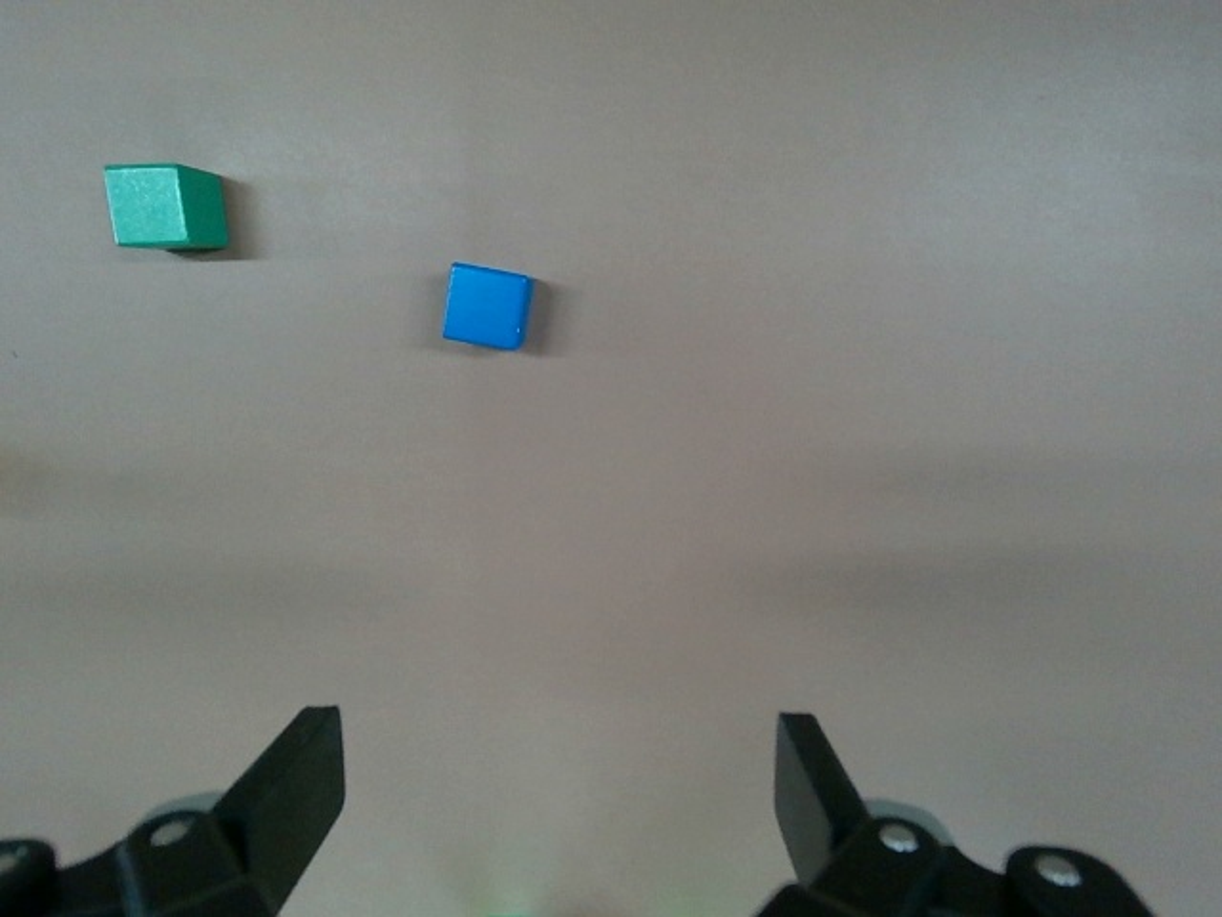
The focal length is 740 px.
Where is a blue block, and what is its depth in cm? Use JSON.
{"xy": [485, 306], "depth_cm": 47.5}
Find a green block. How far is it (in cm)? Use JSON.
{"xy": [167, 207], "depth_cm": 46.3}
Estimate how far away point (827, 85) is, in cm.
48.7
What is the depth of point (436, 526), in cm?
55.9
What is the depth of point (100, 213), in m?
0.512
